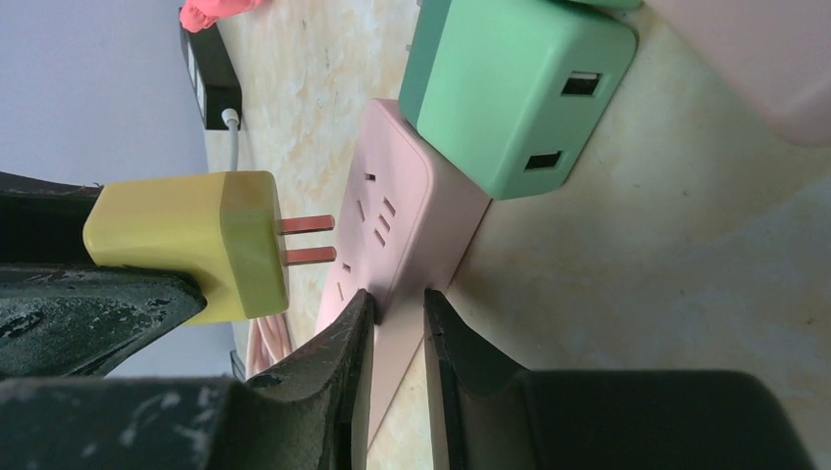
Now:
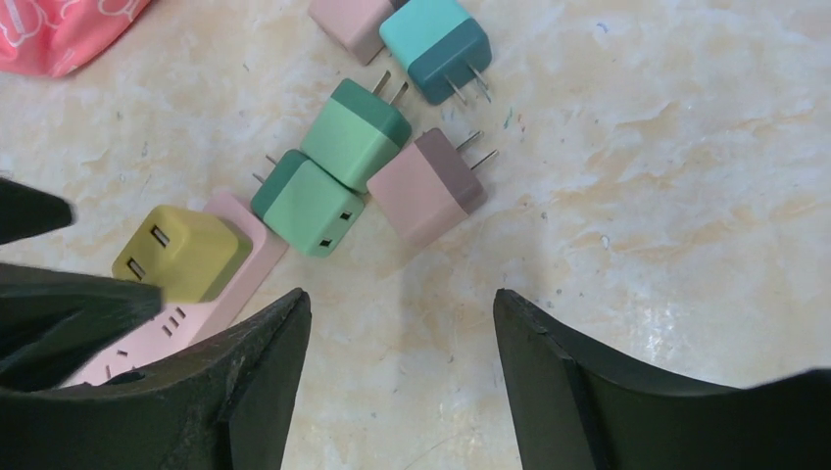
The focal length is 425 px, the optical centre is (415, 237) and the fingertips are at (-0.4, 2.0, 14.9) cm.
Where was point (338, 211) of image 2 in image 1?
[552, 77]
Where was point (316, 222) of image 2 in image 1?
[505, 119]
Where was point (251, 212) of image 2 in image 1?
[399, 121]
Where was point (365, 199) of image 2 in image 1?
[636, 22]
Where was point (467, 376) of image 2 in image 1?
out of view
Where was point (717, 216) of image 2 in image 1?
out of view
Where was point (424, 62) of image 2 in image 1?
out of view
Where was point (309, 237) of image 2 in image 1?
[496, 158]
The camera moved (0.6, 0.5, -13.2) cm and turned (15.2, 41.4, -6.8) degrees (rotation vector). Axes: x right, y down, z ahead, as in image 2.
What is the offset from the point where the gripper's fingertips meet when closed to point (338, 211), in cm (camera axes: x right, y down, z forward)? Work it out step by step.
Same point in image 1: (552, 77)
Lens distortion: small
Without the rotation = (552, 77) rotated by (-15.2, -41.4, 6.8) degrees = (241, 196)
Shift in x = 241 - 338 = -97 px
Pixels from centre = 241 - 415 = -174 px
Depth = (focal length * move right - pixels from centre * move ahead) / shift = (425 * 0.6 - (-174) * (-13.2)) / (-97) = (255 - 2296.8) / (-97) = -2041.8 / (-97) = 21.0 cm
Right of the camera = (x - centre x) * depth / focal length = (338 - 415) * 21.0 / 425 = -3.8 cm
Down from the camera = (y - centre y) * depth / focal length = (211 - 237) * 21.0 / 425 = -1.3 cm
Offset = (right, down, depth) - fingertips = (-3.8, -1.3, 21.0) - (-0.4, 2.0, 14.9) = (-3.4, -3.3, 6.1) cm
Is that point where the fingertips would close? no
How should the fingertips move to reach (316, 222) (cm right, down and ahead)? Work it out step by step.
Same point in image 1: (505, 119)
Lens distortion: small
Without the rotation = (505, 119) rotated by (-15.2, -41.4, 6.8) degrees = (185, 225)
Shift in x = 185 - 316 = -131 px
Pixels from centre = 185 - 415 = -230 px
Depth = (focal length * move right - pixels from centre * move ahead) / shift = (425 * 0.6 - (-230) * (-13.2)) / (-131) = (255 - 3036) / (-131) = -2781 / (-131) = 21.2 cm
Right of the camera = (x - centre x) * depth / focal length = (316 - 415) * 21.2 / 425 = -4.9 cm
Down from the camera = (y - centre y) * depth / focal length = (222 - 237) * 21.2 / 425 = -0.7 cm
Offset = (right, down, depth) - fingertips = (-4.9, -0.7, 21.2) - (-0.4, 2.0, 14.9) = (-4.5, -2.7, 6.3) cm
Is that point where the fingertips would close? no
